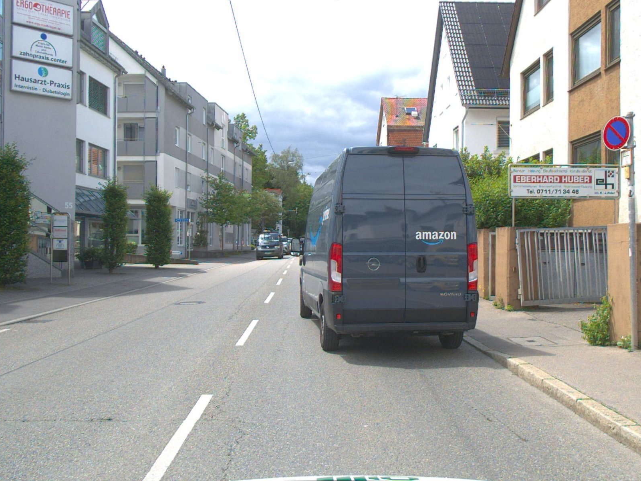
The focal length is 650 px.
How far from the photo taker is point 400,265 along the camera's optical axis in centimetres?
819

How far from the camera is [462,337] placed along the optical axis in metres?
8.89

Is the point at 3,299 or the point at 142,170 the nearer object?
the point at 3,299

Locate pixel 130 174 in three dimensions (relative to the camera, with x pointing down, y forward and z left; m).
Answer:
(-4.49, 46.48, 13.60)

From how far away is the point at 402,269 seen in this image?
8201 mm

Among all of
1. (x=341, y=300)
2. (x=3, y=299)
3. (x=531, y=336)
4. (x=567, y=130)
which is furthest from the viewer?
(x=567, y=130)

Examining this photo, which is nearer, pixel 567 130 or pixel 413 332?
pixel 413 332

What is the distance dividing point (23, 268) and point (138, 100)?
2795 cm

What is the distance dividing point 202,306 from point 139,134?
34243 mm

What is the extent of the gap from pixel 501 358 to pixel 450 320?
2.78 ft

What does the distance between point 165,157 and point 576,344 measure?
39357 mm

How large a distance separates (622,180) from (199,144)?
4365 centimetres

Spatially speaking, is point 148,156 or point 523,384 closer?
point 523,384

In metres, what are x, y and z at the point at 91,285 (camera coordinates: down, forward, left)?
(1.38, 21.25, 7.47)

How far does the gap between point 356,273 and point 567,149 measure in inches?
468

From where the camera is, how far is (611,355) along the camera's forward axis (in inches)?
306

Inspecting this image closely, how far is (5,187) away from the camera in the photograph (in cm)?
1859

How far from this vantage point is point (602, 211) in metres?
15.8

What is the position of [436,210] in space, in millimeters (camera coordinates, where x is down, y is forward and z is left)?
(-367, 8270, -1482)

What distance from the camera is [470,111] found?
29.7 metres

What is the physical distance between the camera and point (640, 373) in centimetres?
671

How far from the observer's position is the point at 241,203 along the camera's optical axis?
52.7m

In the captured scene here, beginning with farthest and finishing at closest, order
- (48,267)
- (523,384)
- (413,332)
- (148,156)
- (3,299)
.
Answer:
(148,156) → (48,267) → (3,299) → (413,332) → (523,384)
